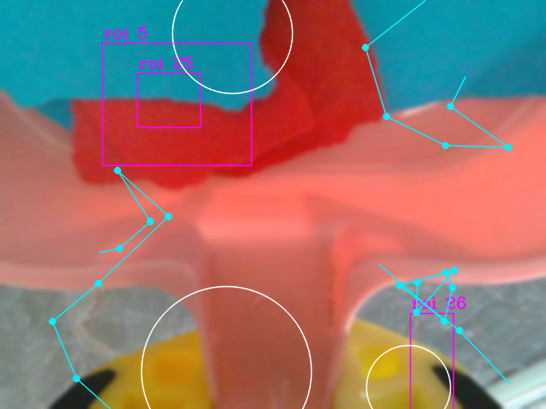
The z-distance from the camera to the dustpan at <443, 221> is 7 centimeters.
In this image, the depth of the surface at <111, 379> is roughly 6 centimeters.
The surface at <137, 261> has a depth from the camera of 6 centimeters.
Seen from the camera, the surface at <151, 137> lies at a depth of 6 centimeters.
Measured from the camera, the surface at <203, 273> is 6 centimeters away.
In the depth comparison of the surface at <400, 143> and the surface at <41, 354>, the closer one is the surface at <400, 143>.
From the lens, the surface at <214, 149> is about 6 centimeters away.
